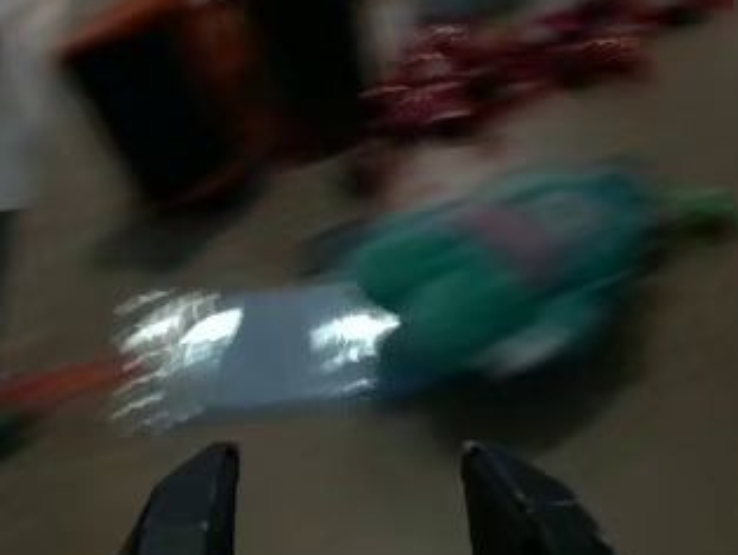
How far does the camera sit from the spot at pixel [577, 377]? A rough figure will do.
Approximately 30 centimeters.
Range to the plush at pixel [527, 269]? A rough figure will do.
Approximately 29 centimeters.
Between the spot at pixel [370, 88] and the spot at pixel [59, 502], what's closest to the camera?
The spot at pixel [59, 502].
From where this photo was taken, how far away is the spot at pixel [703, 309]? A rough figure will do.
Approximately 32 centimeters.
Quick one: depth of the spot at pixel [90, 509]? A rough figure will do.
Approximately 29 centimeters.
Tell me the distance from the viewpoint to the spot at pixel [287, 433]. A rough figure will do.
Approximately 30 centimeters.
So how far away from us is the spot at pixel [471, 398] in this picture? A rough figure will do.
Approximately 30 centimeters.
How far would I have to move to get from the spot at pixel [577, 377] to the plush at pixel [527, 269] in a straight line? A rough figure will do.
Approximately 4 centimeters.
